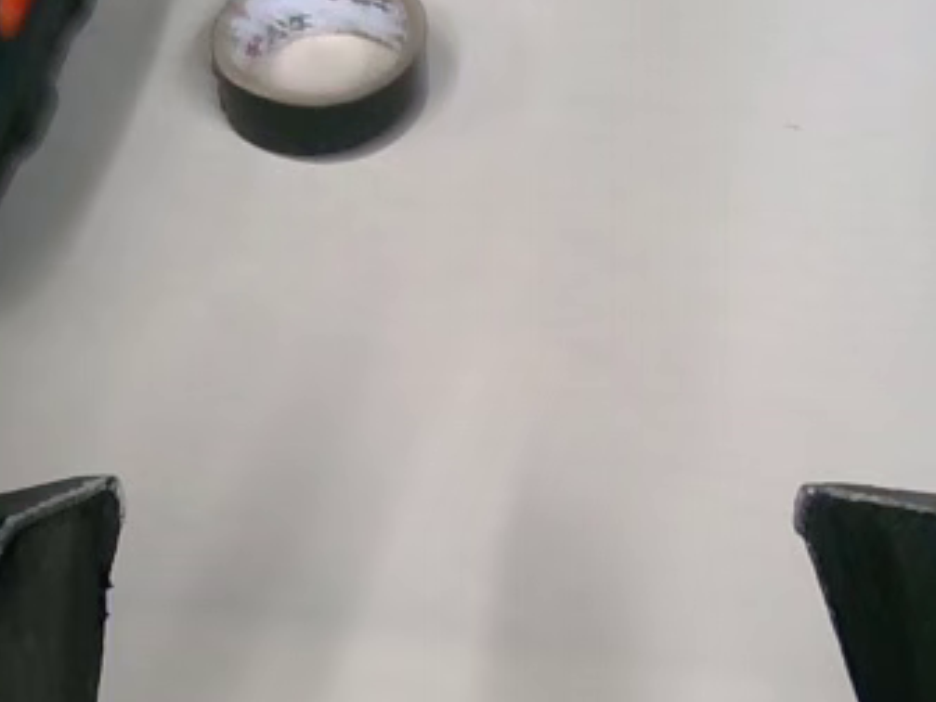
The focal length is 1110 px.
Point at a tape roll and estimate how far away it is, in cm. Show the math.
Position in the image: (321, 43)
Opposite edges: (213, 59), (422, 59)
Span in the image = 422 - 213 = 209 px
Physical span: about 4.7 cm
Depth = focal length * physical span / span in the image = 1110 * 4.7 / 209 = 25.0 cm
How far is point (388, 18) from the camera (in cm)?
26.0
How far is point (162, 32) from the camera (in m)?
0.267
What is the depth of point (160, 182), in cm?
24.8
